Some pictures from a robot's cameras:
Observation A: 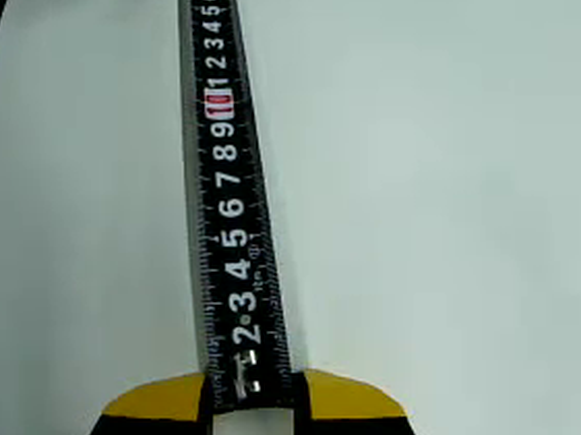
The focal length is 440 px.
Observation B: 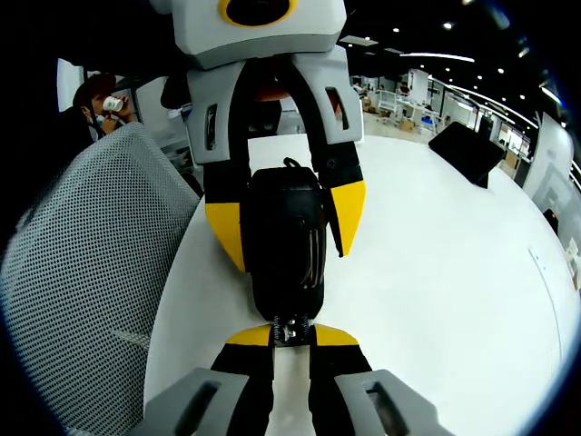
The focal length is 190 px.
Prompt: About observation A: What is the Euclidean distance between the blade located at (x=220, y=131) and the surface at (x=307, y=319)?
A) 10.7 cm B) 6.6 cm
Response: B

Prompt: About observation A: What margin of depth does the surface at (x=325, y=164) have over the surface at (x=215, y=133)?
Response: 2.1 cm

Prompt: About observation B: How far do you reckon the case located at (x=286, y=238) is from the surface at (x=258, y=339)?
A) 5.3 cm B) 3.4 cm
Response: A

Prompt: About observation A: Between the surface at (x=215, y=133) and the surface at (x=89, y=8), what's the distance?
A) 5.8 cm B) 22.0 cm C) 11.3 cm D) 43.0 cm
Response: C

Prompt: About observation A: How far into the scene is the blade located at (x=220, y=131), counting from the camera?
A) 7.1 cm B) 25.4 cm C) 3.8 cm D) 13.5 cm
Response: D

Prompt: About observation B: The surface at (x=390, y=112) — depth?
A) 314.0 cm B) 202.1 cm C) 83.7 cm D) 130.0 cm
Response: A

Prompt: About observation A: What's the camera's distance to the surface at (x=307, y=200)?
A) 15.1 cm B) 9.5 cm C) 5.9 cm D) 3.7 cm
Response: A

